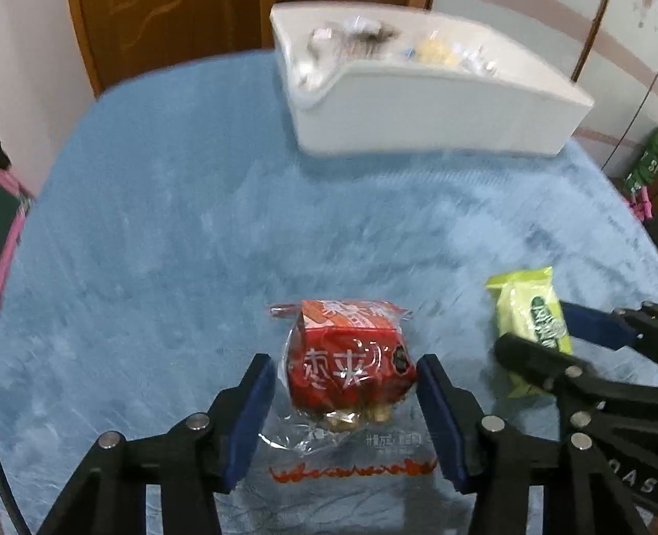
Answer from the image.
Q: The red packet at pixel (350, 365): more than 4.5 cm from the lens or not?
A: yes
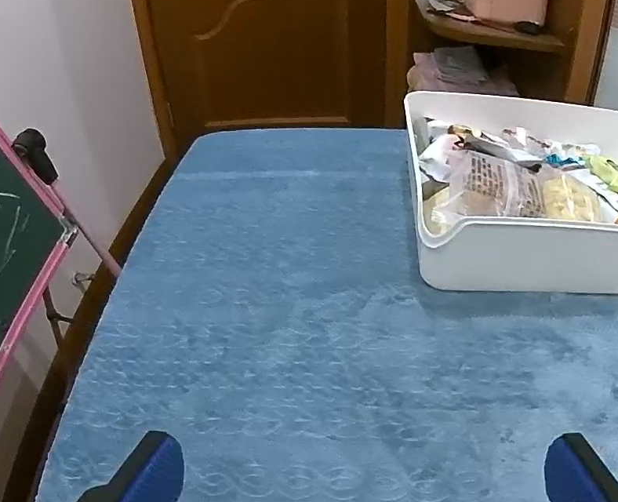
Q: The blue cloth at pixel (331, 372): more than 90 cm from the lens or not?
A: no
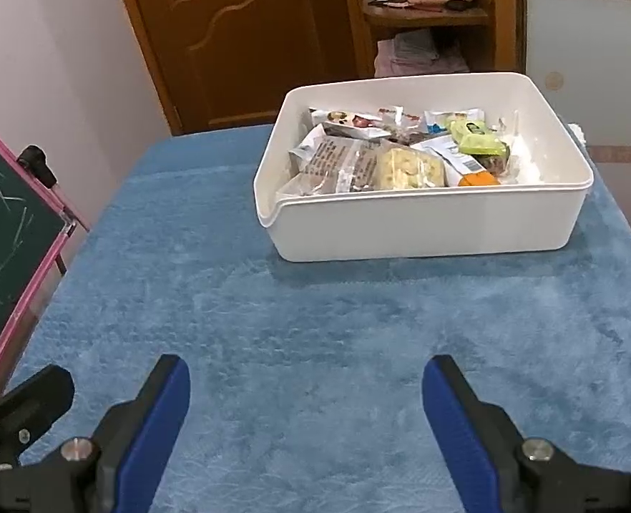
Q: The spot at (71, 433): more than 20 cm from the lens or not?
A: yes
